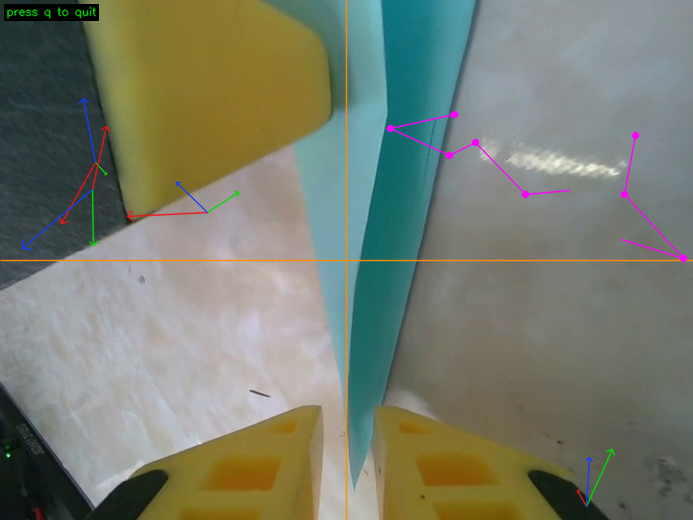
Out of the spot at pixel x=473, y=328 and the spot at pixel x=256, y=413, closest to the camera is the spot at pixel x=473, y=328.
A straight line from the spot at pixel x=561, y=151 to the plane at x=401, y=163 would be 2.9cm long.
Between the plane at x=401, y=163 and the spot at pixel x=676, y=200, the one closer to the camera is the spot at pixel x=676, y=200.
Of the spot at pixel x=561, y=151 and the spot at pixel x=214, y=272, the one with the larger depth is the spot at pixel x=214, y=272.
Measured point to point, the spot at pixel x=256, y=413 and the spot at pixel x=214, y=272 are 4.8cm apart.
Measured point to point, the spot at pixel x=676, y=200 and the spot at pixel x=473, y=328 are 4.1cm apart.
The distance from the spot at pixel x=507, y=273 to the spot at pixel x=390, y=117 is 3.8cm.
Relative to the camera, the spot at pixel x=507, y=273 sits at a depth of 8.2cm.
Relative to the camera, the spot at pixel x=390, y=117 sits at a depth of 8.4cm.
